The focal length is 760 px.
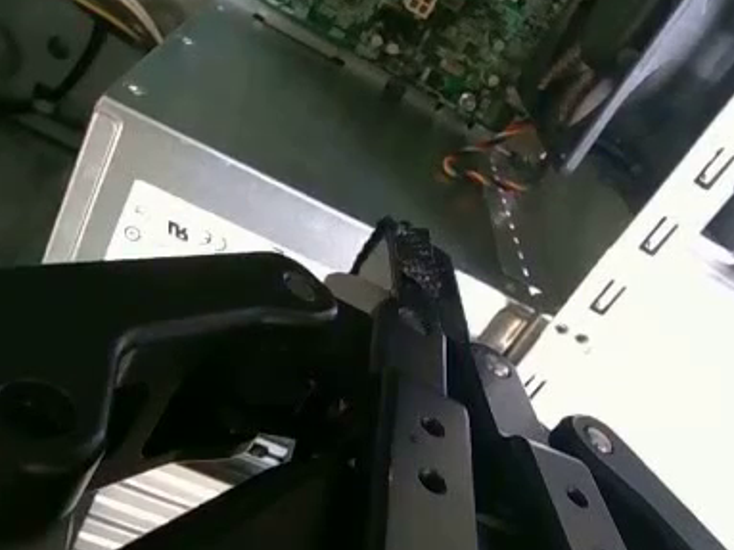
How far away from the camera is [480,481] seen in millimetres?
103

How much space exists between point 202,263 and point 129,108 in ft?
0.385

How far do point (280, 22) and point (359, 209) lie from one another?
5.77 inches

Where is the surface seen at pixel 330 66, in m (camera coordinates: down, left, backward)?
(-0.092, 0.016, -0.337)

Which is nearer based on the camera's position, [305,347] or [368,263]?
[305,347]

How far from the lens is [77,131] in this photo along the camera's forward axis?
14.48 inches

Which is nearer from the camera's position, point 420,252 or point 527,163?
point 420,252

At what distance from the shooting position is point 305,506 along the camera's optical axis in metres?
0.080

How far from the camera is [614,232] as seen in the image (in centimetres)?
20.6

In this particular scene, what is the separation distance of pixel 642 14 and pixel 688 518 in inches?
6.16

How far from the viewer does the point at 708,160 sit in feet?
0.625

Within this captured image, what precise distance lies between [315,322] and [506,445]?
31 millimetres

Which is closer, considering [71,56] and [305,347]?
[305,347]

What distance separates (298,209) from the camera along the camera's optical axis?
0.714ft

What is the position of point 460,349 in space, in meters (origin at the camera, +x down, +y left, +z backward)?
(0.013, -0.016, -0.126)

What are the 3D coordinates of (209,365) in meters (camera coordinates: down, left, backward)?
(0.011, 0.020, -0.096)

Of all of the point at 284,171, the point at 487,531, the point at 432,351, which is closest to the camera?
the point at 487,531

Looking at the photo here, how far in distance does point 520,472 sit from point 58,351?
0.183ft

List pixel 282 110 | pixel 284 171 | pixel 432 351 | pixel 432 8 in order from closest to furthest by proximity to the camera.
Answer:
pixel 432 351 → pixel 284 171 → pixel 282 110 → pixel 432 8

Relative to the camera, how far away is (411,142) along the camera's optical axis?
0.307 m

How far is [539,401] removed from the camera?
0.755 feet

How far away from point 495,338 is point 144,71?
133mm

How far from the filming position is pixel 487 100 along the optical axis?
1.133ft
